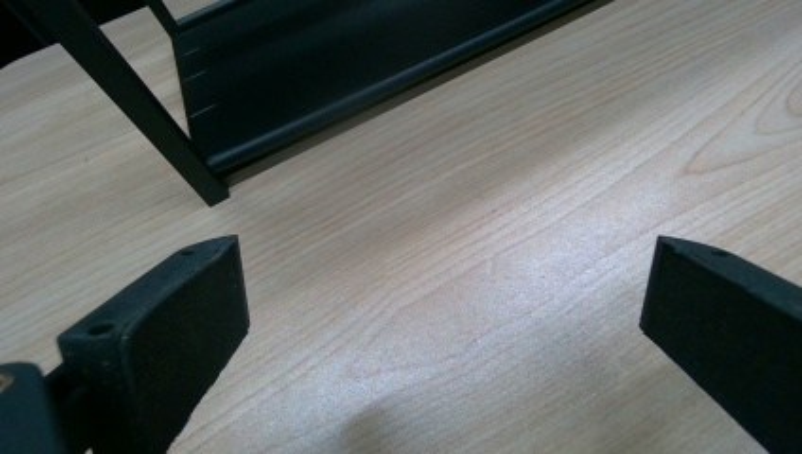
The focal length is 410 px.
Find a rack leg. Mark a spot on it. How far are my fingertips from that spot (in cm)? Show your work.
Where the fingertips would meet: pixel (436, 255), depth: about 11.4 cm
Rack leg: pixel (142, 122), depth: about 17.7 cm
Ahead = object depth - fingertip depth = 17.7 - 11.4 = 6.3 cm
Right of the fingertips: about -12.2 cm
Down from the fingertips: about -5.4 cm
Distance = sqrt(ahead^2 + right^2 + down^2) = sqrt(6.3^2 + (-12.2)^2 + (-5.4)^2) = 14.8 cm
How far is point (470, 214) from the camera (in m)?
0.18
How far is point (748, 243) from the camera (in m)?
0.15
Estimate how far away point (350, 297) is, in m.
0.17
